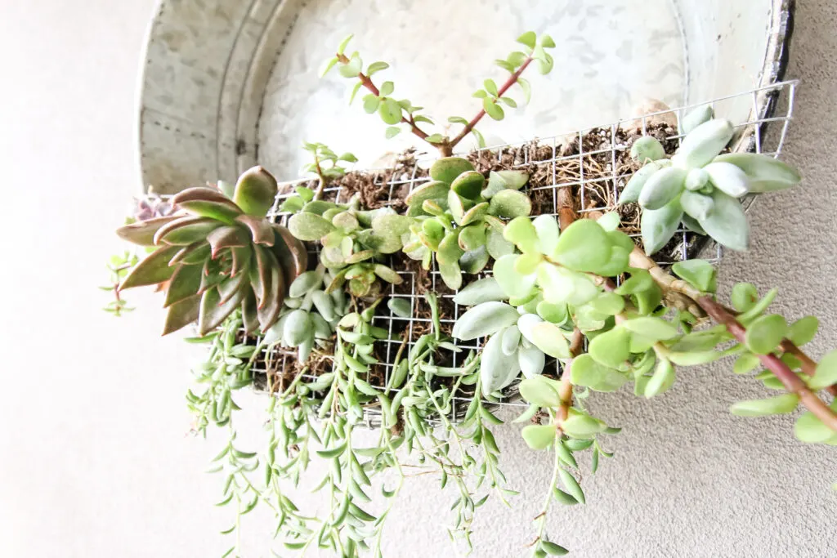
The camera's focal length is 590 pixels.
Input: Figure out the length of the reddish jade stem near (378, 94).
Output: 8.5 cm
Input: Figure out the length of the plant stem near (483, 110).
Output: 8.3 cm
Input: Determine the physical width of the fuzzy gray-green succulent near (700, 184).
Output: 8.2 cm
Input: Before the grasp: does the echeveria rosette near (218, 255) fit within a 20 cm grip aperture? (Y/N)
Output: Y
